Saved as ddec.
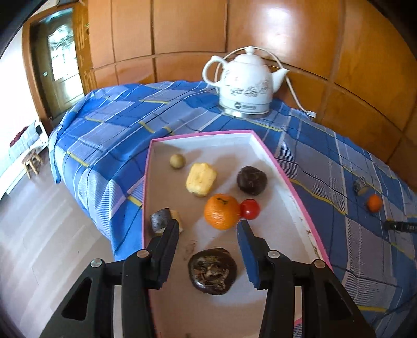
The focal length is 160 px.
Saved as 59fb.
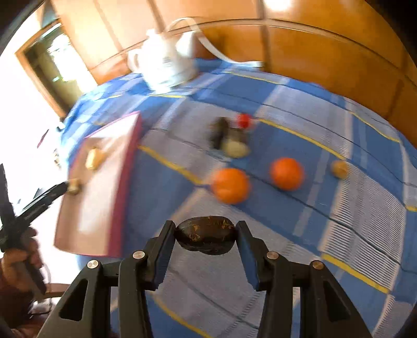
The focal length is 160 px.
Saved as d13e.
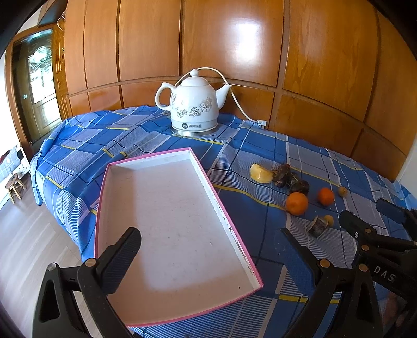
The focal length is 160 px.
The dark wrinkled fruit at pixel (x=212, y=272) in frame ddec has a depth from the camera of 12.7 cm.
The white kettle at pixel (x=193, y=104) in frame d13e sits 39.7 cm from the camera.
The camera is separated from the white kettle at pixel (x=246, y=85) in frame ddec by 32.7 cm.
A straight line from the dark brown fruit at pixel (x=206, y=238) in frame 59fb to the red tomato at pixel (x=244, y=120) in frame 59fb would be 20.1 cm long.
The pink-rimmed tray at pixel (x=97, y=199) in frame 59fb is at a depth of 24.6 cm.
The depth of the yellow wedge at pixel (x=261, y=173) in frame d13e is 30.2 cm.
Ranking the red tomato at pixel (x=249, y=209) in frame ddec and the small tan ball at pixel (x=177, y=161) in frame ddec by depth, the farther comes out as the small tan ball.
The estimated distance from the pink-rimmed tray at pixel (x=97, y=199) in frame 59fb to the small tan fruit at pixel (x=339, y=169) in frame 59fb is 39.1 cm.
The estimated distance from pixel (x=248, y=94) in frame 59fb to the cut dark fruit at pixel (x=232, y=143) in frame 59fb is 17.5 cm.
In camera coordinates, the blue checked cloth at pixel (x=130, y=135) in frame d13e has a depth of 43.5 cm.
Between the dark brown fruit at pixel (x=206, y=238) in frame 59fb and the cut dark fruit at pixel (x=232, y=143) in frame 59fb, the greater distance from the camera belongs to the cut dark fruit.
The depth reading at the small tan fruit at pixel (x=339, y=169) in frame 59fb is 16.0 cm.
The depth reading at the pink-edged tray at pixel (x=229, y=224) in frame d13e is 20.6 cm.
